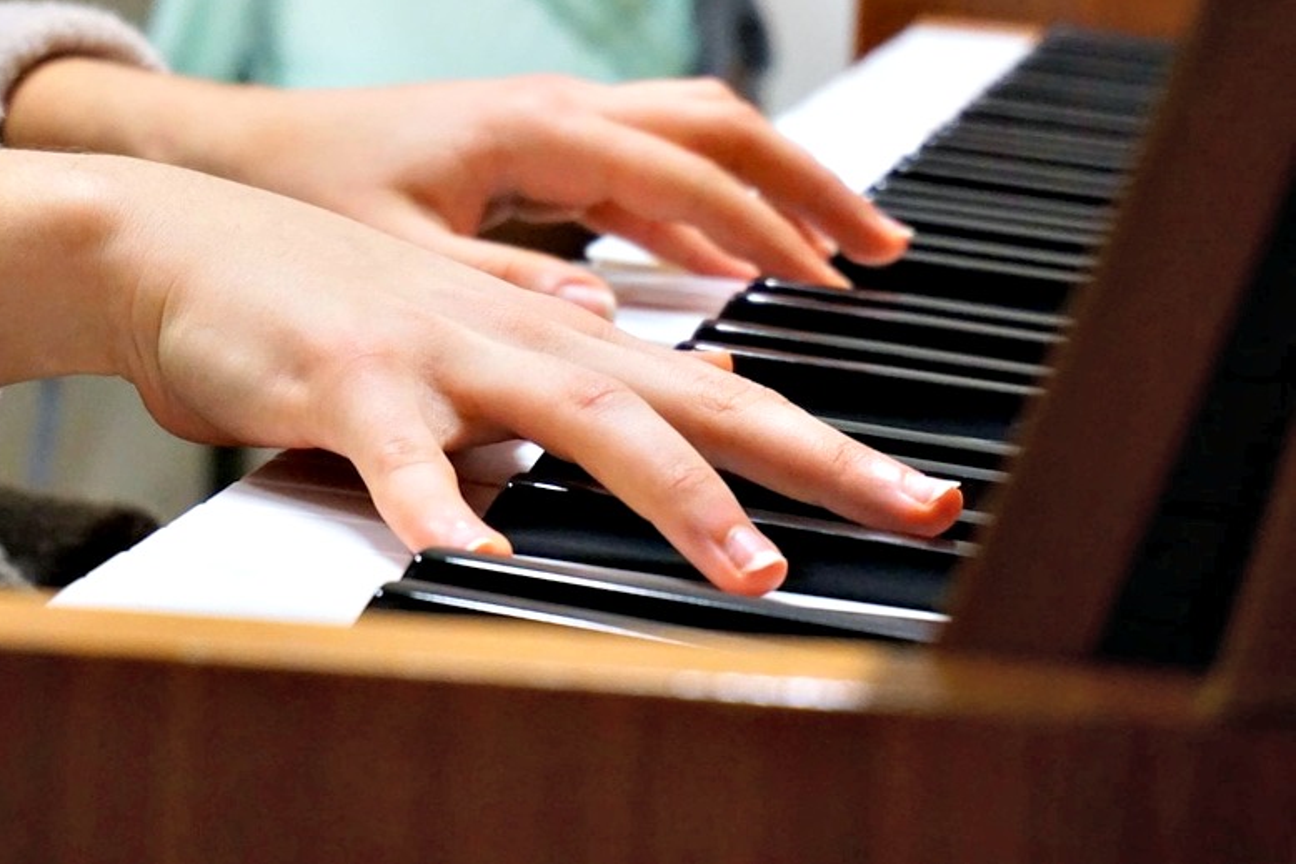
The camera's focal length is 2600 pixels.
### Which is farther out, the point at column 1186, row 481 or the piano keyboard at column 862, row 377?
My answer is the piano keyboard at column 862, row 377.

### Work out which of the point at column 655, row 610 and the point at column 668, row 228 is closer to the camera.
The point at column 655, row 610 is closer.

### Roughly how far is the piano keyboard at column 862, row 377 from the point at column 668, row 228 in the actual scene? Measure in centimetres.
About 15.7cm.

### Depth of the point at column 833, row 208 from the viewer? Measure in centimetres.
The depth is 86.0cm.

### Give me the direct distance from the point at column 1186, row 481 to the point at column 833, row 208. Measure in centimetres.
Estimated: 36.9cm.

